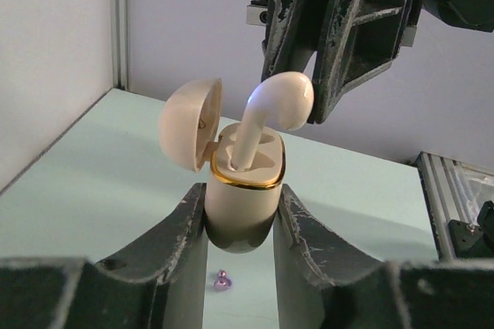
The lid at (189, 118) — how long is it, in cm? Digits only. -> 2.7
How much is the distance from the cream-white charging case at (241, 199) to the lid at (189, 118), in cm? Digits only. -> 2.7
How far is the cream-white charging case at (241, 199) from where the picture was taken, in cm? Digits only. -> 10.9
